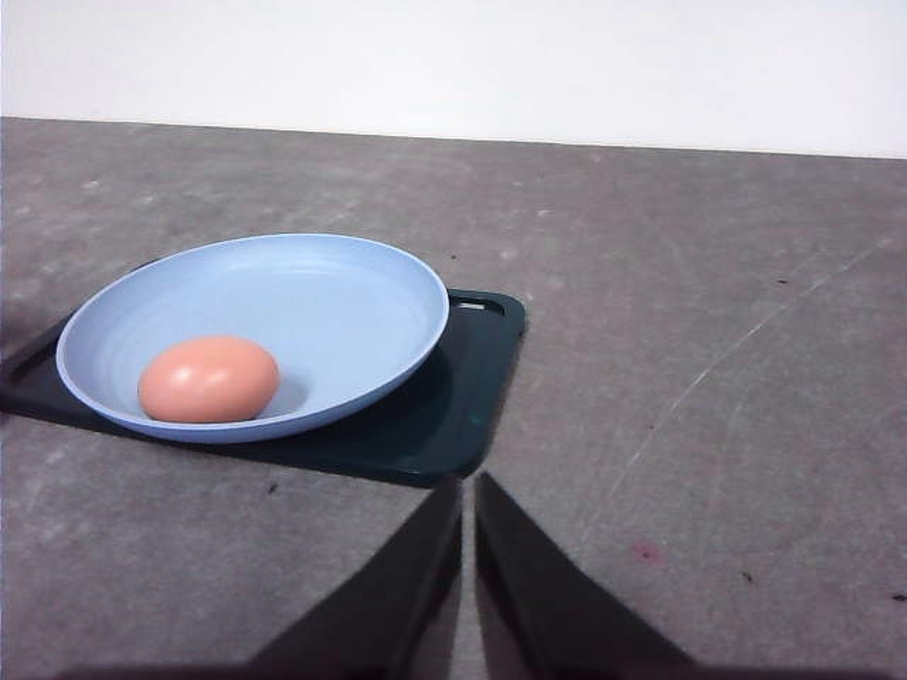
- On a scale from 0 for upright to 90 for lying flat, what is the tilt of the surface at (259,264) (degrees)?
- 56°.
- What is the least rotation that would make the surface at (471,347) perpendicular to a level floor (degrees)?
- 89°.
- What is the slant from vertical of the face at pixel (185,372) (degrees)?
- 65°.
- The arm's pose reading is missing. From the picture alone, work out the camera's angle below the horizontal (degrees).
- 34°.
